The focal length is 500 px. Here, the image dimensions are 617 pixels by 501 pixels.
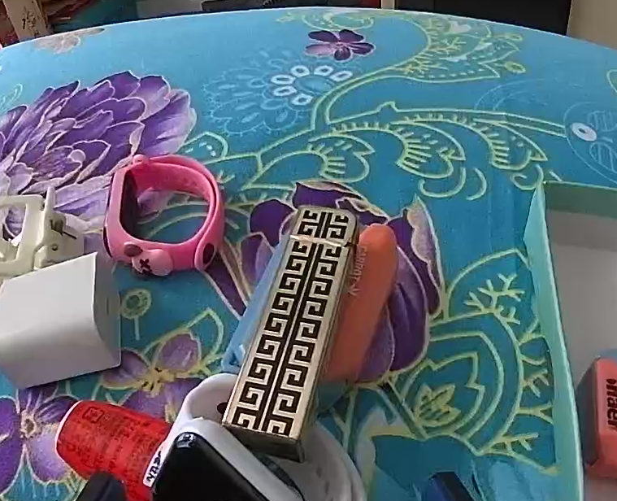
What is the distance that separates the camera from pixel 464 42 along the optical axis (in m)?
0.302

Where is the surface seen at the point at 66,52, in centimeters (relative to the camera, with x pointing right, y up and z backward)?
(-20.2, 18.2, -37.5)

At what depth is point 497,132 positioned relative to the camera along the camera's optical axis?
0.784 ft

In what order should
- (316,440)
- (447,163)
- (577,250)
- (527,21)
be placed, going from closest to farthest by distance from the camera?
(316,440), (577,250), (447,163), (527,21)

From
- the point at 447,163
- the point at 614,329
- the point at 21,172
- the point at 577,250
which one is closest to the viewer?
the point at 614,329

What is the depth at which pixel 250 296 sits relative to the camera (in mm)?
184

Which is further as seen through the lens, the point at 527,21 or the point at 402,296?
the point at 527,21

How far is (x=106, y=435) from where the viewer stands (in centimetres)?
12.6

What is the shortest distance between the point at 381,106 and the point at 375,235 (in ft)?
0.363

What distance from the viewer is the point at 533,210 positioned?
170 millimetres

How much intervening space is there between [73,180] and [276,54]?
14.9cm

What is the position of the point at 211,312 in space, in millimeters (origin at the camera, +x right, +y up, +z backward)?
(-35, -22, -179)

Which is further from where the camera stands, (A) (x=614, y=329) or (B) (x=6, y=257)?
(B) (x=6, y=257)

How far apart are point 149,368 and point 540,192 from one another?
15.3 centimetres

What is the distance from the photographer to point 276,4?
936 millimetres

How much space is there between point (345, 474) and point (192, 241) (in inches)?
4.12

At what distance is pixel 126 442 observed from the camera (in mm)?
125

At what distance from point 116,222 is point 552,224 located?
172 millimetres

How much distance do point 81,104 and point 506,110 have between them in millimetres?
261

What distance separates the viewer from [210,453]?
99mm

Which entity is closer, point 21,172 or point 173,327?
point 173,327

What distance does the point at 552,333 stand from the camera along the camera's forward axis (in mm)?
140

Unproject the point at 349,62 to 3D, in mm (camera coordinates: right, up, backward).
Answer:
(26, 116, -289)
